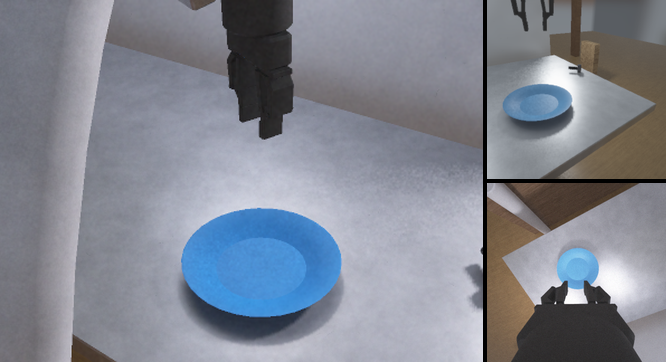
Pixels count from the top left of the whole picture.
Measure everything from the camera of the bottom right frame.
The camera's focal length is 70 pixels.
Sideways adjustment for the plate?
1.1 cm to the right
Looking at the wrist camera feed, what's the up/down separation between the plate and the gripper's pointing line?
0.5 cm up
